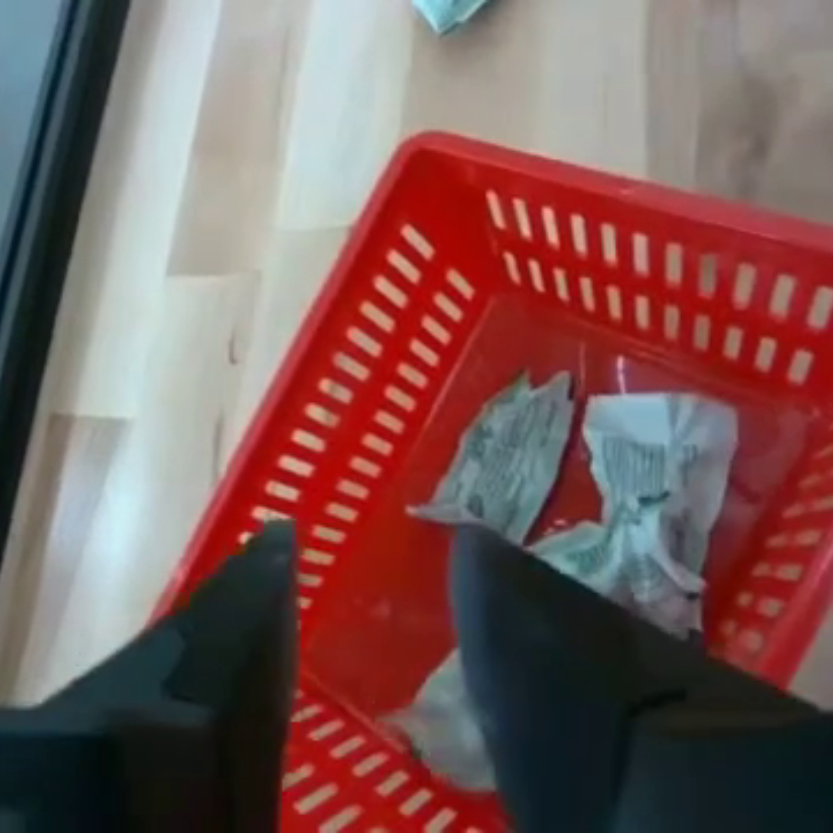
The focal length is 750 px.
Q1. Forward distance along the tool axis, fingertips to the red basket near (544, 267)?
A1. Around 8.9 centimeters forward.

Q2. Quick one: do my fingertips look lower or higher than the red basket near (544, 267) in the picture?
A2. The fingertips are lower in the picture.

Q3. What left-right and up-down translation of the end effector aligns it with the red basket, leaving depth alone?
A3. Move the gripper 4.8 centimeters right and 2.9 centimeters up.

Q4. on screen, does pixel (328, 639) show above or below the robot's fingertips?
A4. Pixel (328, 639) appears below the robot's fingertips in the frame.

